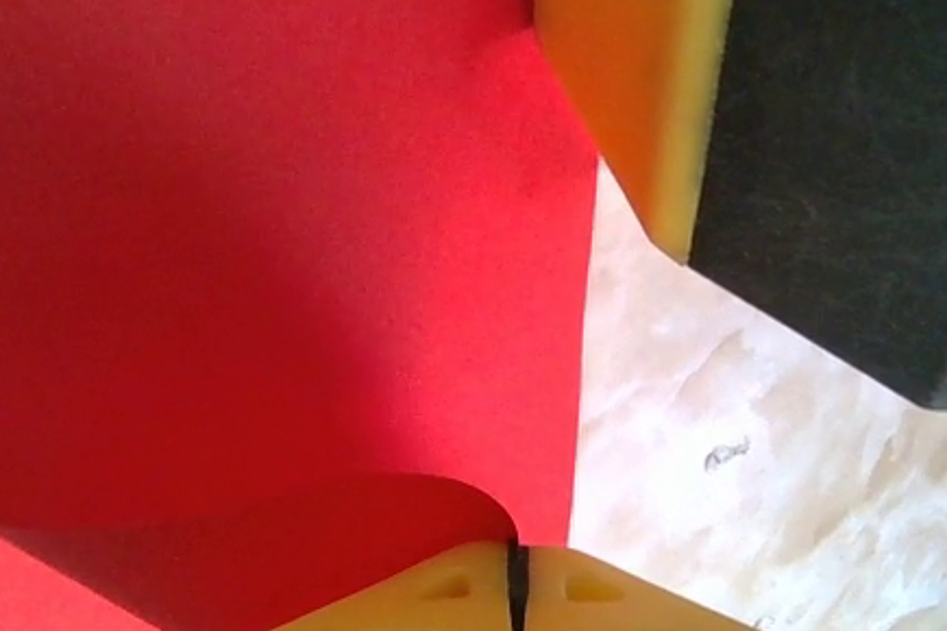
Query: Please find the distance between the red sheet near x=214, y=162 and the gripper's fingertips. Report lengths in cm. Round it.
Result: 6 cm
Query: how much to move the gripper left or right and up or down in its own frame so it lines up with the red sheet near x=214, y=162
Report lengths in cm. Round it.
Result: left by 4 cm and up by 4 cm
